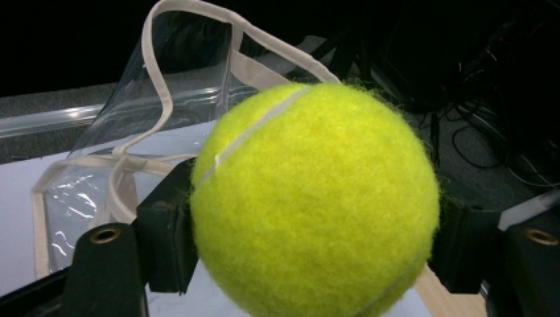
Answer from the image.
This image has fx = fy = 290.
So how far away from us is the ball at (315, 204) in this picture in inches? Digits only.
2.4
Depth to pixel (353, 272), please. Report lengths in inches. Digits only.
2.4
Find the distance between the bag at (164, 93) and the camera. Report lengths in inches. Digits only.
9.5
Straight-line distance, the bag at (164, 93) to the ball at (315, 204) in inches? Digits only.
8.7
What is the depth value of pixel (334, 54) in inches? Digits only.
55.6
